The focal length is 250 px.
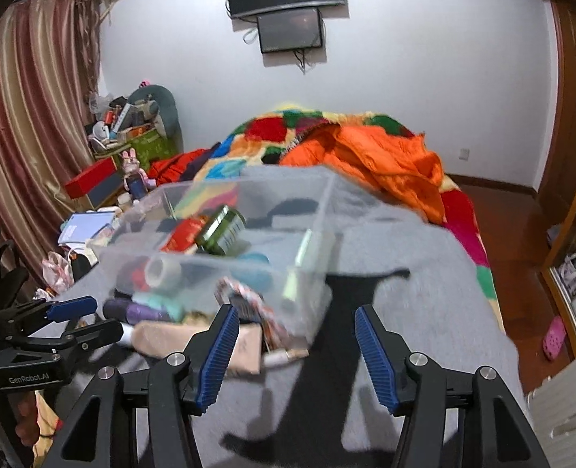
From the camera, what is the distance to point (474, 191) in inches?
61.10

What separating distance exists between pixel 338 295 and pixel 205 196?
0.223 metres

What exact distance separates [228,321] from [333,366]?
106mm

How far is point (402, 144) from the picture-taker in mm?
642

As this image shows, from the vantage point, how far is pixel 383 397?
0.064 meters

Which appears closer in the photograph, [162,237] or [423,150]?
[162,237]

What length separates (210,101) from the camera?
5.370ft

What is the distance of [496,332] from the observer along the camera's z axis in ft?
0.508

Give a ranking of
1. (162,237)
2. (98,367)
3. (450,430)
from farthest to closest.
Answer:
(162,237) → (98,367) → (450,430)

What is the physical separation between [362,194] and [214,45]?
5.560ft

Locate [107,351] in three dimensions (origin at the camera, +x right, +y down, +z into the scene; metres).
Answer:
(-0.179, 0.111, 0.178)

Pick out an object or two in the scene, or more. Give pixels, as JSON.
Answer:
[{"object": "pink shoe", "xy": [555, 338]}]

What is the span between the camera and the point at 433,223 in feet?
1.497

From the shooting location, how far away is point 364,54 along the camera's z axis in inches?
49.82

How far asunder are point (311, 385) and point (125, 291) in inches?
9.44

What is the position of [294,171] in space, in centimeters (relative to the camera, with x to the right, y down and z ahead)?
(1.1, -11.9, 46.3)

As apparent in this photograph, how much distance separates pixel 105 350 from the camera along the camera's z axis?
17.9 centimetres

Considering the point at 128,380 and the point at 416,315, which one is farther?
the point at 416,315
